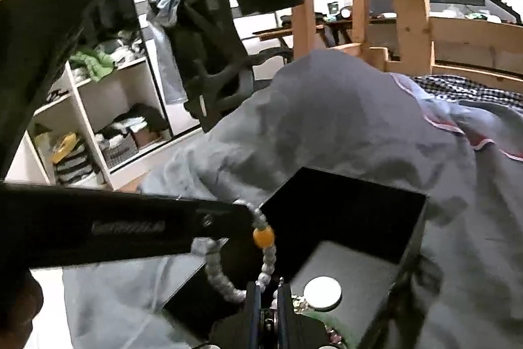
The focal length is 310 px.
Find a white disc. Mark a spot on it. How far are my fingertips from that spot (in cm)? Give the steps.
Where the fingertips would meet: pixel (273, 304), depth ≈ 12.9 cm
White disc: pixel (321, 292), depth ≈ 23.8 cm
Forward = object depth - fingertip depth = 23.8 - 12.9 = 10.9 cm
Right of the fingertips ≈ 3.9 cm
Down from the fingertips ≈ 2.1 cm
Total distance = sqrt(forward^2 + right^2 + down^2) = sqrt(10.9^2 + 3.9^2 + 2.1^2) = 11.8 cm
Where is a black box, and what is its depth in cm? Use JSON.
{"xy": [354, 231], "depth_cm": 26.5}
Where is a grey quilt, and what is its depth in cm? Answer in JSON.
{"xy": [508, 263], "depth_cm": 19.4}
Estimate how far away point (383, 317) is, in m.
0.174
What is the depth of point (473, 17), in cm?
102.1
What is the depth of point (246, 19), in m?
2.043
